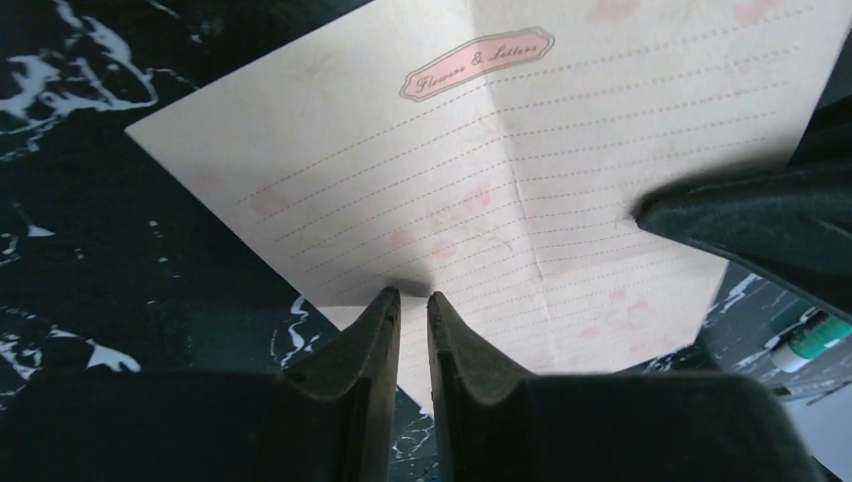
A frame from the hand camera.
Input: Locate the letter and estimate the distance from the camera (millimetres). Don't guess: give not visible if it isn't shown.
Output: (522,171), 122 millimetres
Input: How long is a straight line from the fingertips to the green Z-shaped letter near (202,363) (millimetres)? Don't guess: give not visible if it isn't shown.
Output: not visible
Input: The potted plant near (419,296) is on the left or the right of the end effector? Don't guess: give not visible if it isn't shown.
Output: not visible
